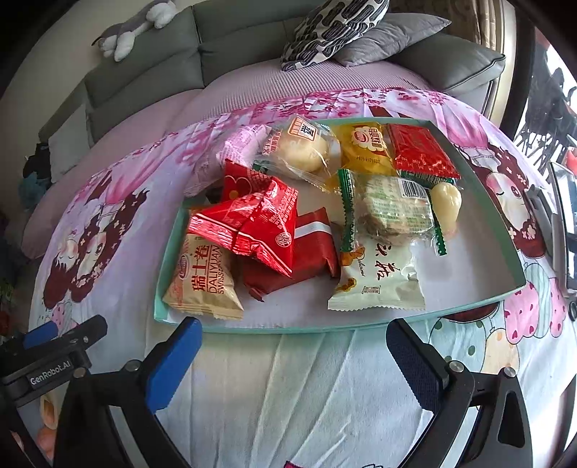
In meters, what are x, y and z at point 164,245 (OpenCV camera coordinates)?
(-0.143, -0.009, 0.217)

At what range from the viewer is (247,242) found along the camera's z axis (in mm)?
123

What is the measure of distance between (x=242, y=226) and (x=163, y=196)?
0.22 metres

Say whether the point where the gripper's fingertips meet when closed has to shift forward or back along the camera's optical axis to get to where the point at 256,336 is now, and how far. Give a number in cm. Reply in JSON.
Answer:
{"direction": "forward", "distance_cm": 2.2}

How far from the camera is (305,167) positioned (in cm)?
19.2

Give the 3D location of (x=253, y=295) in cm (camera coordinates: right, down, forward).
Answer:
(-2.8, 3.0, 15.5)

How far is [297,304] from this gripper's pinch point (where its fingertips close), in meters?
0.03

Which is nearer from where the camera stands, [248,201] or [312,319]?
[248,201]

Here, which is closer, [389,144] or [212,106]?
[389,144]

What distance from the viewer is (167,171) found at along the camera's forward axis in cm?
29.9

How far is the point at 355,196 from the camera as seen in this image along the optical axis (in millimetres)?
147

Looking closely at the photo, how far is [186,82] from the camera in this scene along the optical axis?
71.4 centimetres

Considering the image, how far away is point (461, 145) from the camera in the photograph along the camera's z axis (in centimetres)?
22.4

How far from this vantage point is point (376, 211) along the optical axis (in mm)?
132

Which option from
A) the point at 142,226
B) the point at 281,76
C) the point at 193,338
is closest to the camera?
the point at 193,338

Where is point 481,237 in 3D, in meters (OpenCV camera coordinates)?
(0.178, -0.015, 0.152)

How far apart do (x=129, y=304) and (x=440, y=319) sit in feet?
0.94

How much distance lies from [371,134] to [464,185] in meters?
0.12

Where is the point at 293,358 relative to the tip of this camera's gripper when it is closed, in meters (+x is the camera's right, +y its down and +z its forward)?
(-0.001, 0.035, 0.010)

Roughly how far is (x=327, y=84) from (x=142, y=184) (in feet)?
1.40

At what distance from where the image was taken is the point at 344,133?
193 millimetres

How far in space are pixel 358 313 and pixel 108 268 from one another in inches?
11.92

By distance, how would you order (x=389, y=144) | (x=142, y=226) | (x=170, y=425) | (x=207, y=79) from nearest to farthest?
(x=170, y=425)
(x=389, y=144)
(x=142, y=226)
(x=207, y=79)

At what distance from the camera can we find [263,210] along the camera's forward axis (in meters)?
0.12

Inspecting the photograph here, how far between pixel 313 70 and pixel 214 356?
622 mm

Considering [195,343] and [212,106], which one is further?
[212,106]

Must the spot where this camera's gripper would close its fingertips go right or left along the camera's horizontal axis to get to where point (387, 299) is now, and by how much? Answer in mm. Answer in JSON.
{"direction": "right", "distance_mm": 62}
